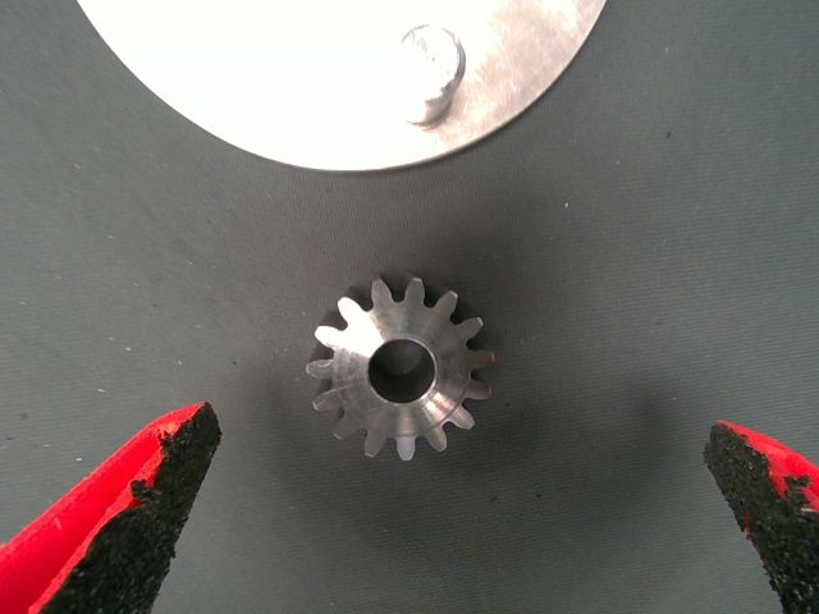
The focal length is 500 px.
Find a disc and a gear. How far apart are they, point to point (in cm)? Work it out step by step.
Disc: pixel (305, 82), depth ≈ 11.8 cm
Gear: pixel (399, 370), depth ≈ 12.4 cm
Offset in the image plane ≈ 7.3 cm
Depth offset = 12.4 - 11.8 = 0.6 cm
Total distance = sqrt(offset in the image plane^2 + depth offset^2) = sqrt(7.3^2 + 0.6^2) = 7.3 cm
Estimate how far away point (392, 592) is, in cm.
14.3
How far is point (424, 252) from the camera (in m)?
0.132
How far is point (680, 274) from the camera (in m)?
0.140
